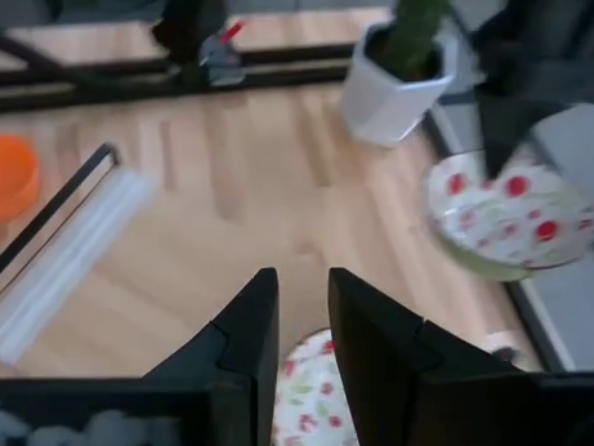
the depth at point (13,282) (millimetres)? 345
What's the length of the vector from point (295,231) to point (10,111) (millimetres)? 461
I'd like to know which is nearer the camera: point (531,184) or point (378,75). point (531,184)
Can you tell how far point (10,111) is from the camera (millimetres)? 599
